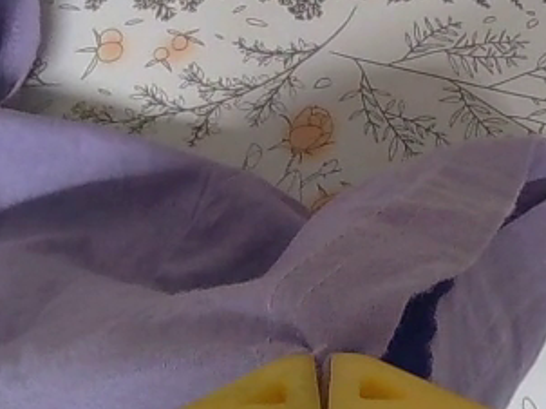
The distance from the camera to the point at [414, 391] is 3.2 inches.
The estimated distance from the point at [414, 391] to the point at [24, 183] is 8.7 inches.
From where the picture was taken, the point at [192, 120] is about 11.3 inches away.
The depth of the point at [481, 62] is 10.7 inches.
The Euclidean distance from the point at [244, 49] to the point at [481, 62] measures 3.8 inches.
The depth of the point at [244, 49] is 11.3 inches.
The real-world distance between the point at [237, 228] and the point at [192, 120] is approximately 2.0 inches.
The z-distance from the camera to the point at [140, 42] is 11.6 inches.
